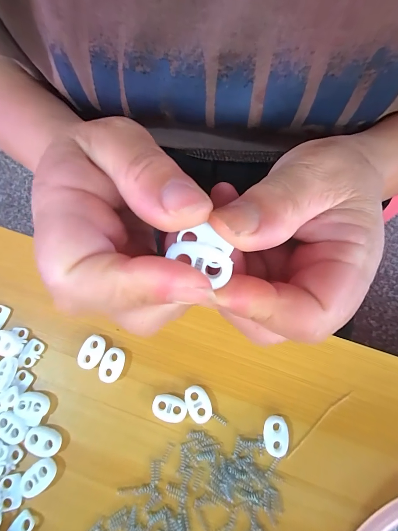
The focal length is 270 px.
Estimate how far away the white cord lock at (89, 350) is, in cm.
18.9
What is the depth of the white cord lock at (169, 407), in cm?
17.8
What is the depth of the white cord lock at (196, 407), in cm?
17.8
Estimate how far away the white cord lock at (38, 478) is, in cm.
16.6
